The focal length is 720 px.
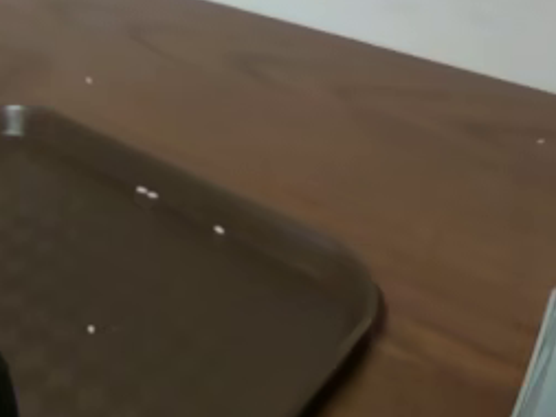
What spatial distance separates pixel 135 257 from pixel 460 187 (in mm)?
210

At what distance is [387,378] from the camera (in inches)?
12.84

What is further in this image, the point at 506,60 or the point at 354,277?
the point at 506,60

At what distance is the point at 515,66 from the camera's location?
589 millimetres

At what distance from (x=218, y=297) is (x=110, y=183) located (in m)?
0.12

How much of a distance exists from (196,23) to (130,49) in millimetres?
85

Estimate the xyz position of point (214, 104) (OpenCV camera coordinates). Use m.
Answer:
(-0.045, -0.078, 0.530)

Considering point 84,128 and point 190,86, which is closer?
point 84,128

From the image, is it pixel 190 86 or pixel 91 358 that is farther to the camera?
pixel 190 86

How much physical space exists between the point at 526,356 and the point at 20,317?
0.775 ft

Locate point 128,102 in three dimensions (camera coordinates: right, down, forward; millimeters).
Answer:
(-105, -78, 524)

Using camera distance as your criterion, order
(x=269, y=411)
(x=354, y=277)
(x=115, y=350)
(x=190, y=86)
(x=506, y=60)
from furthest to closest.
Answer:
(x=506, y=60), (x=190, y=86), (x=354, y=277), (x=115, y=350), (x=269, y=411)

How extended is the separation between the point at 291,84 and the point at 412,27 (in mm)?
134

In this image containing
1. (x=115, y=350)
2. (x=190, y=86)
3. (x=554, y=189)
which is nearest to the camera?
(x=115, y=350)

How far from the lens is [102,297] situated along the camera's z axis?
1.167 ft

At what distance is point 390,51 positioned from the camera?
2.067ft

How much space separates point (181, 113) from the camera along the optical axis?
0.51 metres

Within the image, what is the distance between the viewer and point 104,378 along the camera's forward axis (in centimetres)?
31.6

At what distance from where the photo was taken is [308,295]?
1.193 ft

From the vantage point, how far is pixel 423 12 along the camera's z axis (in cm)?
60.5

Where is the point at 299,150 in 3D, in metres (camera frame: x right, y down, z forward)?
(0.016, -0.040, 0.485)

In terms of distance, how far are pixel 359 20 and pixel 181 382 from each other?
422mm

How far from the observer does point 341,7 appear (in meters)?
0.64
